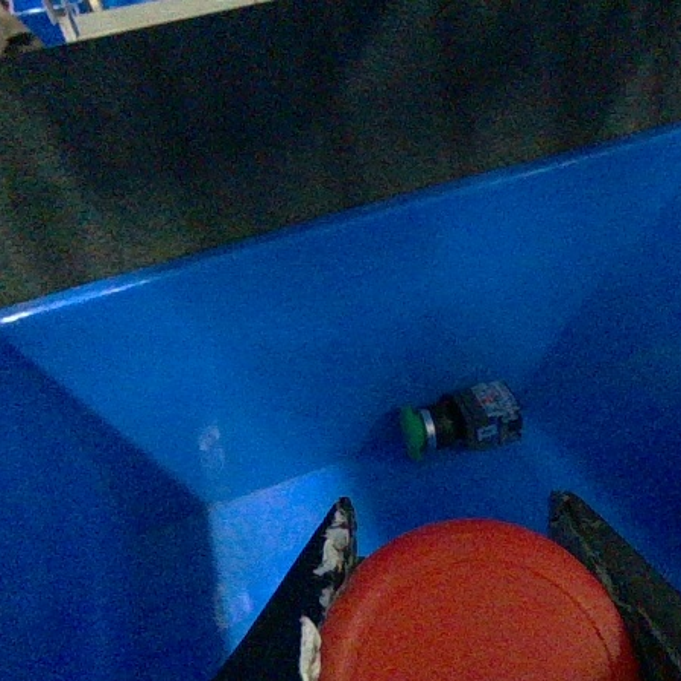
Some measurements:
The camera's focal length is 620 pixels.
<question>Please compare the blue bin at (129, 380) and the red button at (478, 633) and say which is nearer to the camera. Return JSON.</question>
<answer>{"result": "red button"}</answer>
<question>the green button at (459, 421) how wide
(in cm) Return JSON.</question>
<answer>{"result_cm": 3.7}</answer>
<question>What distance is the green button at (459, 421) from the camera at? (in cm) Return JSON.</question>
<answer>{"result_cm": 38.8}</answer>
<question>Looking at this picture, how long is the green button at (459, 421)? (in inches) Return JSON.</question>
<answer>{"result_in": 2.9}</answer>
